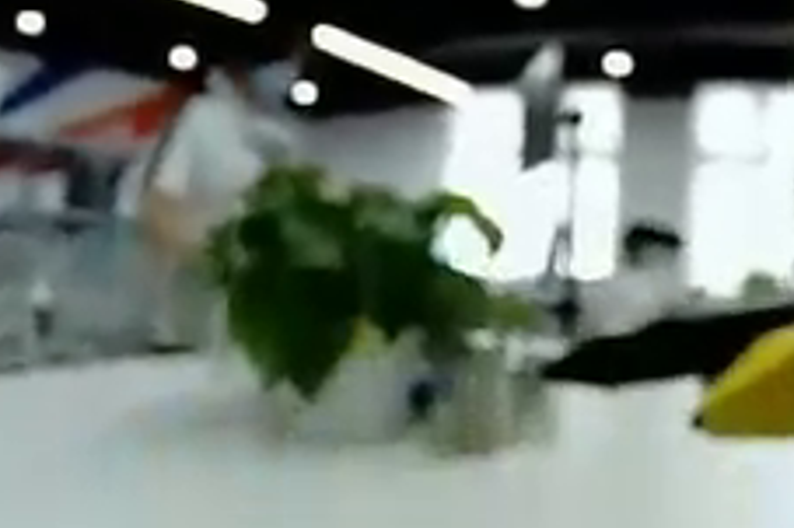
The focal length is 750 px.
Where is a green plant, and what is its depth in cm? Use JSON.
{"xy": [320, 267], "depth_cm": 69.4}
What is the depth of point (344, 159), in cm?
640.3
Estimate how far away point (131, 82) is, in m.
5.44
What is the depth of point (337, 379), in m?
0.79
